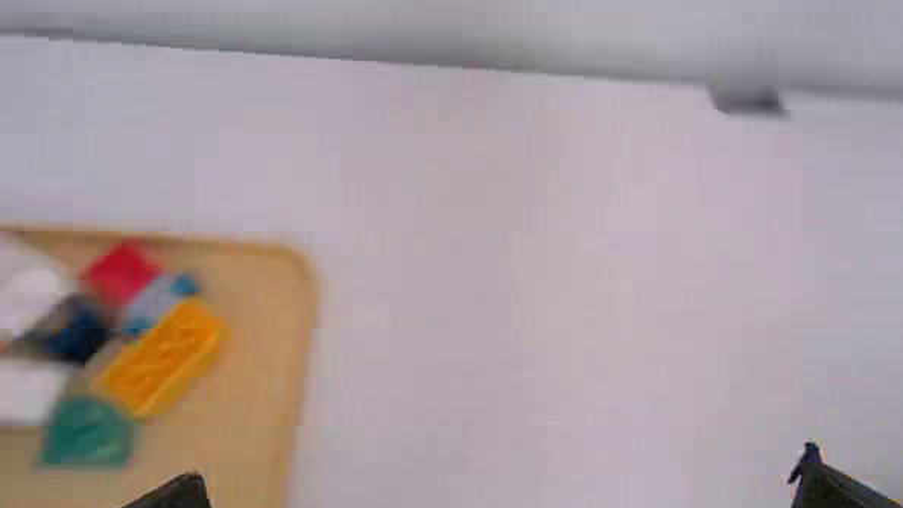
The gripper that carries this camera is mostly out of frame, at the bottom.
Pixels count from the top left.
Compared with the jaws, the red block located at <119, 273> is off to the left.
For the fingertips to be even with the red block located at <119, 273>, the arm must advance 23.8cm.
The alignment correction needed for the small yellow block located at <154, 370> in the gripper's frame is 18.8cm left and 10.9cm down.
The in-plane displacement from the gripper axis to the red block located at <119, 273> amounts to 22.0cm left and 7.0cm down.
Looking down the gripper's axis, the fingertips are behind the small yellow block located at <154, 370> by 19.7cm.
